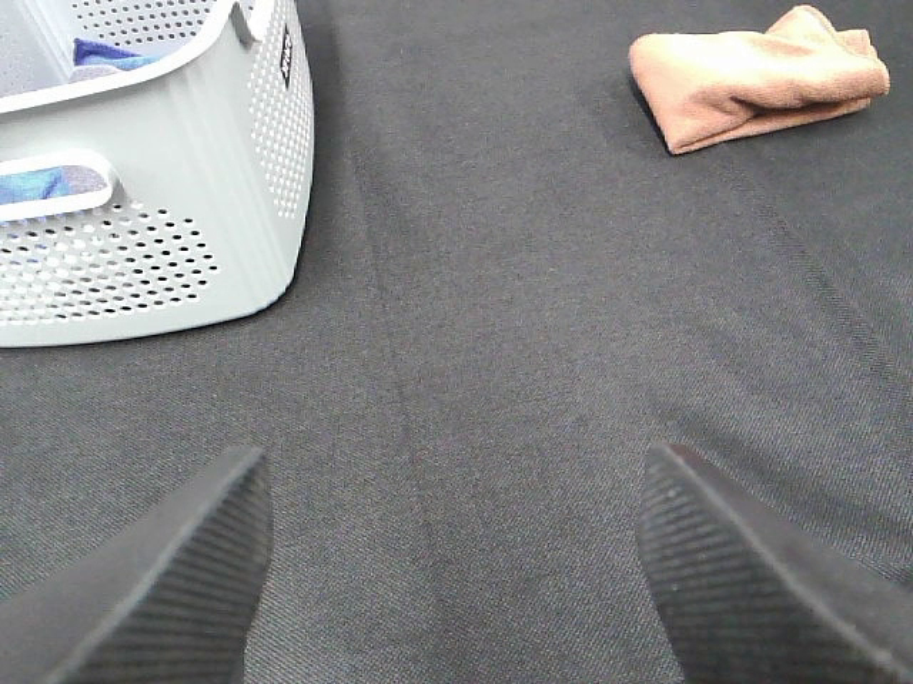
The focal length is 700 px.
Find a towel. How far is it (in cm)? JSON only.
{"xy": [756, 74], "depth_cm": 52.6}
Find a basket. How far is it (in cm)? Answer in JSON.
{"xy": [159, 214], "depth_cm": 37.8}
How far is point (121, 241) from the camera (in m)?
0.386
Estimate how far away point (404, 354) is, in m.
0.438
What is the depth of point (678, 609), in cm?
10.5
